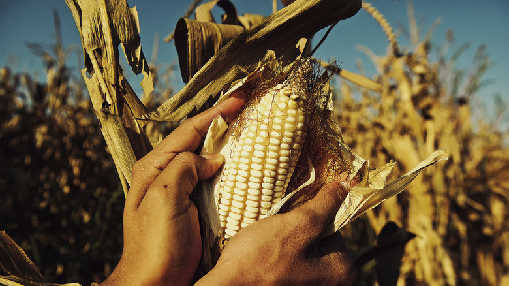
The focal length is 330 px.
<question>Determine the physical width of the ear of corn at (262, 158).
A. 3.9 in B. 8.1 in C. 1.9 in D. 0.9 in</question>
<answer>C. 1.9 in</answer>
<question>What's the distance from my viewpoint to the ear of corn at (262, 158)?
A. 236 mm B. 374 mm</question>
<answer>A. 236 mm</answer>
